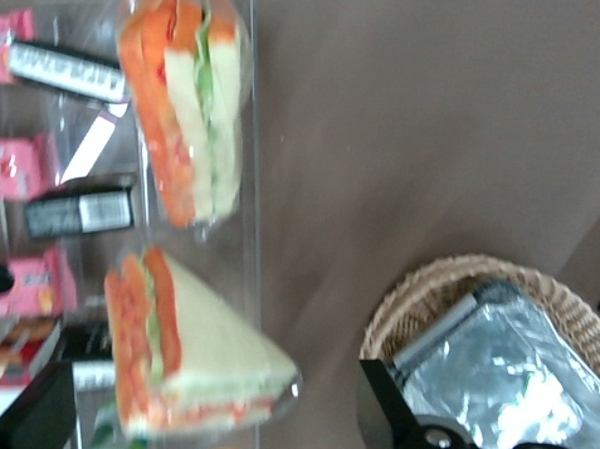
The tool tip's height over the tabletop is 32.0 centimetres.
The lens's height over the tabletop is 45.9 centimetres.
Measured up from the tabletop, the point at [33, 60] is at 14.2 centimetres.
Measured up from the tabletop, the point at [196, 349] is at 23.2 centimetres.
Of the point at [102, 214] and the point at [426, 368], the point at [426, 368] is lower.
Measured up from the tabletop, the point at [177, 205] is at 17.2 centimetres.
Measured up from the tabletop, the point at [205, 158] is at 20.3 centimetres.
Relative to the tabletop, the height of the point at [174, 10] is 22.5 centimetres.
